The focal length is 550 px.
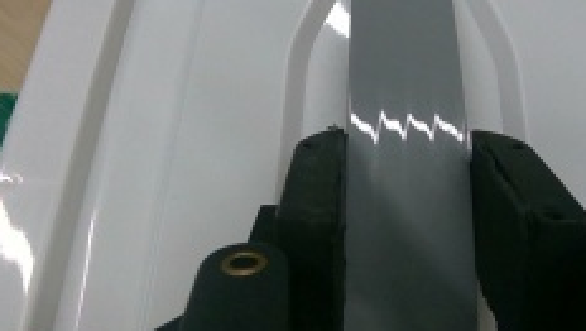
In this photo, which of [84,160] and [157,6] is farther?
[157,6]

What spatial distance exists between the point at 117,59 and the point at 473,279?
4.38 inches

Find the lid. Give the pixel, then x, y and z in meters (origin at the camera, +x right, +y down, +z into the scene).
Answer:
[167, 89], at (-0.032, -0.020, 0.147)

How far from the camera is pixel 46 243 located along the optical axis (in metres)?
0.113

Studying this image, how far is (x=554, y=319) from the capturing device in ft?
0.243

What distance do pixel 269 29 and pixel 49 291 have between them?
0.087 meters

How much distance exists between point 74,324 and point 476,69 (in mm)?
113

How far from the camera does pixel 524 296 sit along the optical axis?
0.240 feet

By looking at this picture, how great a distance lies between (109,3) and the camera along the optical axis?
0.509ft

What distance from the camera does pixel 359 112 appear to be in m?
0.113

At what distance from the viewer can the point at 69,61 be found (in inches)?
5.76

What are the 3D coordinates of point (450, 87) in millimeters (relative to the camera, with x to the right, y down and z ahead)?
(34, -17, 116)

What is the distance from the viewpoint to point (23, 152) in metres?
0.131

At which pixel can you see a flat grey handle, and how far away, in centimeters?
[405,51], 12.3 centimeters

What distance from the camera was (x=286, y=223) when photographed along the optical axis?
76 millimetres

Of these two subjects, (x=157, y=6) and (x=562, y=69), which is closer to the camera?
(x=562, y=69)

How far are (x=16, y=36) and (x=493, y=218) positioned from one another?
0.329m

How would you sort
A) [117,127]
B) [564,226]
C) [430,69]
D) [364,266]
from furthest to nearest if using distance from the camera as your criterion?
1. [117,127]
2. [430,69]
3. [364,266]
4. [564,226]

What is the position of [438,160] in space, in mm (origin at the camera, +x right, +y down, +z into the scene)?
(28, -1, 104)
